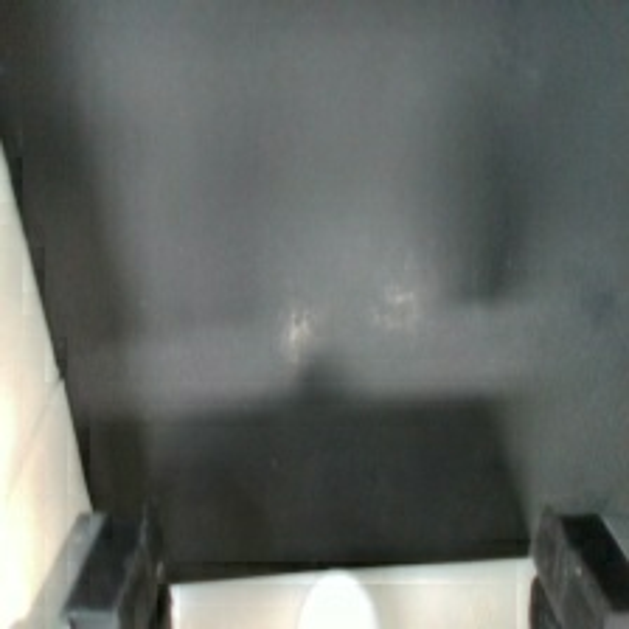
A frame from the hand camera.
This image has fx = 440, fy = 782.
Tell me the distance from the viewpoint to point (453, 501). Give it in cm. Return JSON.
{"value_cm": 11.4}

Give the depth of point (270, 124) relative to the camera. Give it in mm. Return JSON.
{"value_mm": 81}

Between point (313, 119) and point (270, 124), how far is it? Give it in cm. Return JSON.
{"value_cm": 0.8}

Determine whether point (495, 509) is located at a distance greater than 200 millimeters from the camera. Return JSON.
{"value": false}

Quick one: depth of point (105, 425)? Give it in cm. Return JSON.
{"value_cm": 10.0}

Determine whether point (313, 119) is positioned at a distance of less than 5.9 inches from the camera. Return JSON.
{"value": true}

